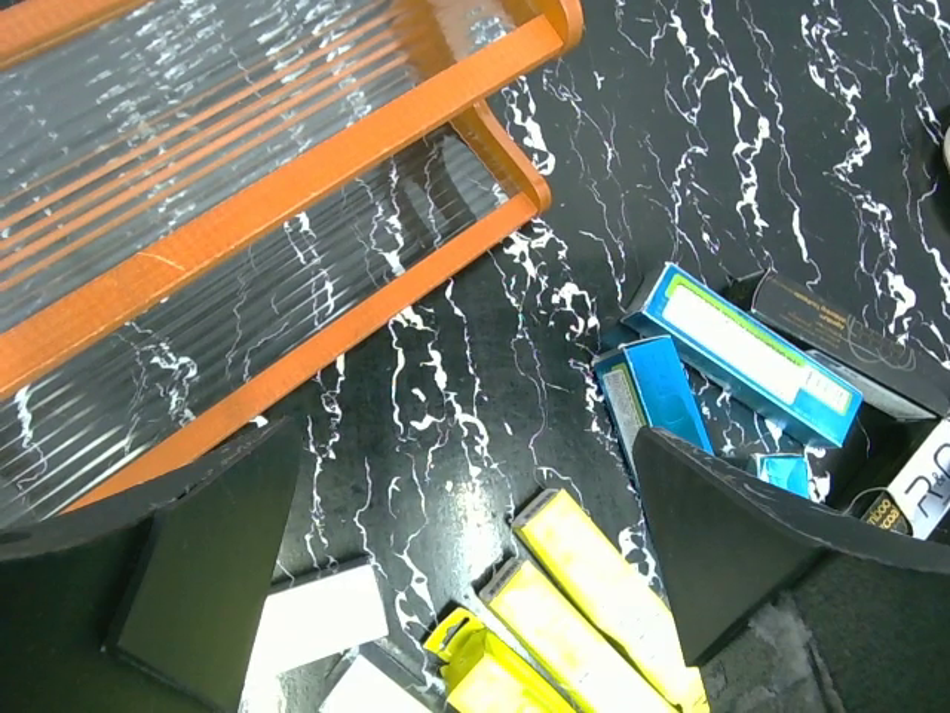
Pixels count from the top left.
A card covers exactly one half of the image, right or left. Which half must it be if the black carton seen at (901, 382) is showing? left
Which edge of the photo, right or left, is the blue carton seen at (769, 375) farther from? left
